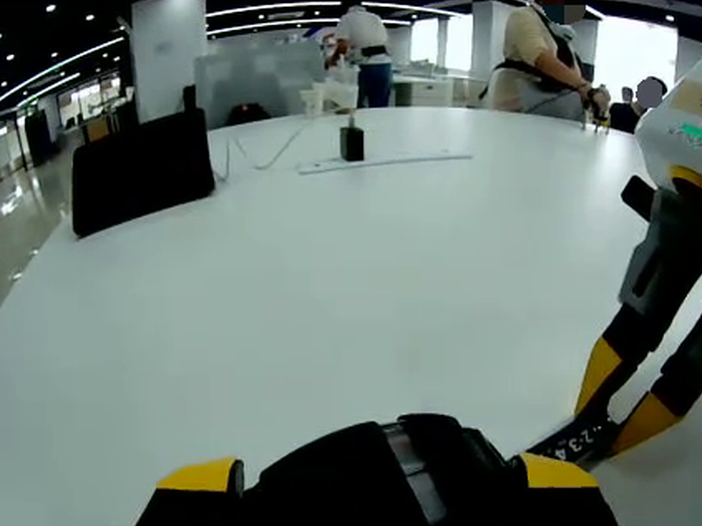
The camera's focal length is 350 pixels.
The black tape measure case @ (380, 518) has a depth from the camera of 6.6 centimeters.
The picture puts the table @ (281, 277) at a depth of 29.3 centimeters.
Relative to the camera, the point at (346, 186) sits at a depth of 46.7 centimeters.
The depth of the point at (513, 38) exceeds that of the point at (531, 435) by 100.7 centimeters.
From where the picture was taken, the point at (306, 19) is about 530.0 centimeters away.
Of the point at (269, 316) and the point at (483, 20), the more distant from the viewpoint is the point at (483, 20).
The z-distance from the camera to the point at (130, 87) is 382.5 centimeters.
